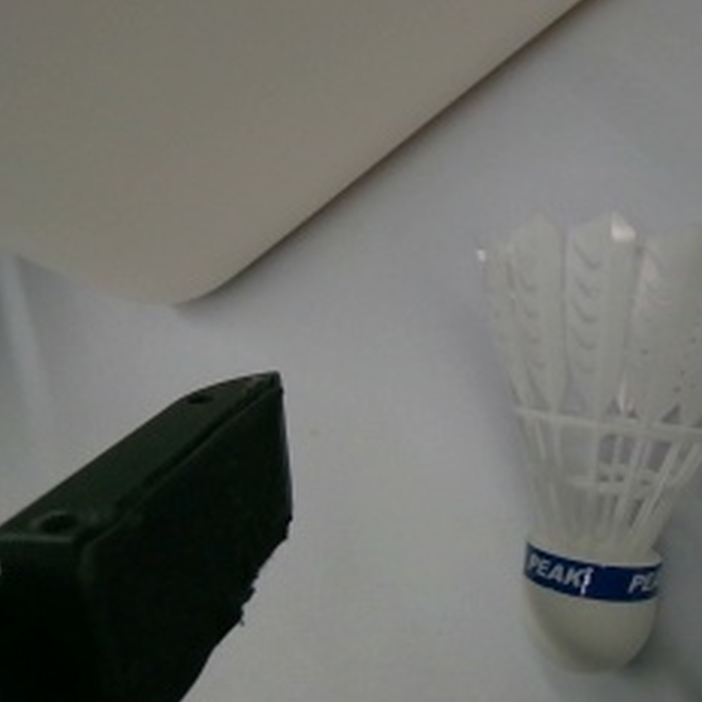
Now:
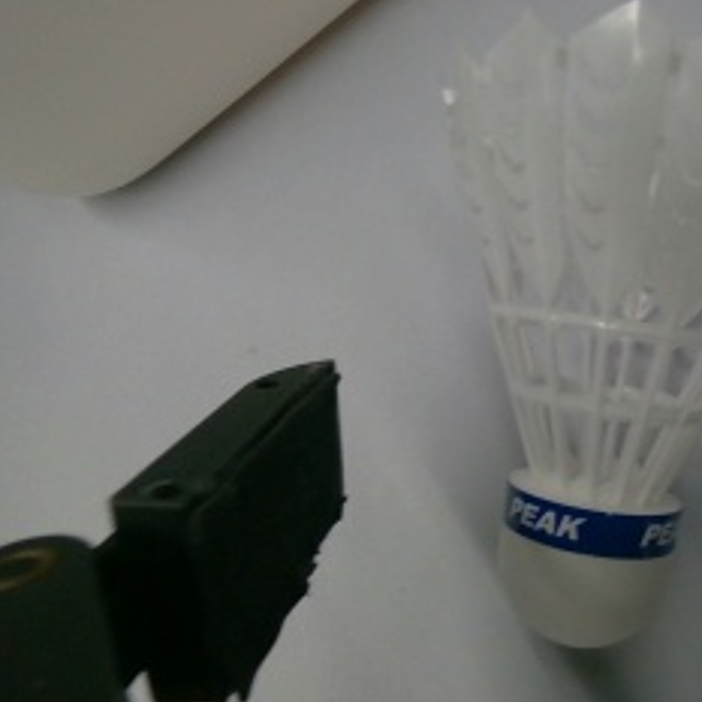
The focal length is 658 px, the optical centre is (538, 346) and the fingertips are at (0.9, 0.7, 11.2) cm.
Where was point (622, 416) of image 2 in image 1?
[614, 491]
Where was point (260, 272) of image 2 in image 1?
[321, 368]
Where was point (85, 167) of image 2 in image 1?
[168, 282]
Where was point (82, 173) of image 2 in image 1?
[166, 287]
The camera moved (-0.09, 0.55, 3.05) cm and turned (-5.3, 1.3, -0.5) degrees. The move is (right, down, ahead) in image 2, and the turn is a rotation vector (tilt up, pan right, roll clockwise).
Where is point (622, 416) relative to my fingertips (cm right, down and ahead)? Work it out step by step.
Same point in image 1: (614, 491)
Lens distortion: small
Corrected for the turn = (614, 491) rotated by (5.3, -1.3, 0.5) degrees = (597, 429)
Disparity in x = 597 − 622 = -25 px
Pixels from centre = 597 − 538 = 59 px
Depth = (focal length × move right − pixels from centre × move ahead) / disparity = (658 × (-0.09) − 59 × 3.05) / (-25) = (-59.22 − 179.95) / (-25) = -239.17 / (-25) = 9.6 cm
Right of the camera = (x − centre x) × depth / focal length = (622 − 538) × 9.6 / 658 = 1.2 cm
Down from the camera = (y − centre y) × depth / focal length = (416 − 346) × 9.6 / 658 = 1.0 cm
From the fingertips = (right, down, depth) − fingertips = (1.2, 1.0, 9.6) − (0.9, 0.7, 11.2) = (0.3, 0.3, -1.6) cm
Between the fingers? yes
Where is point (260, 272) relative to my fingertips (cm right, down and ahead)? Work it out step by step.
Same point in image 1: (321, 368)
Lens distortion: small
Corrected for the turn = (321, 368) rotated by (5.3, -1.3, 0.5) degrees = (304, 305)
Disparity in x = 304 − 260 = 44 px
Pixels from centre = 304 − 538 = -234 px
Depth = (focal length × move right − pixels from centre × move ahead) / disparity = (658 × (-0.09) − (-234) × 3.05) / 44 = (-59.22 − (-713.7)) / 44 = 654.48 / 44 = 14.9 cm
Right of the camera = (x − centre x) × depth / focal length = (260 − 538) × 14.9 / 658 = -6.3 cm
Down from the camera = (y − centre y) × depth / focal length = (272 − 346) × 14.9 / 658 = -1.7 cm
From the fingertips = (right, down, depth) − fingertips = (-6.3, -1.7, 14.9) − (0.9, 0.7, 11.2) = (-7.2, -2.4, 3.7) cm
Between the fingers? no
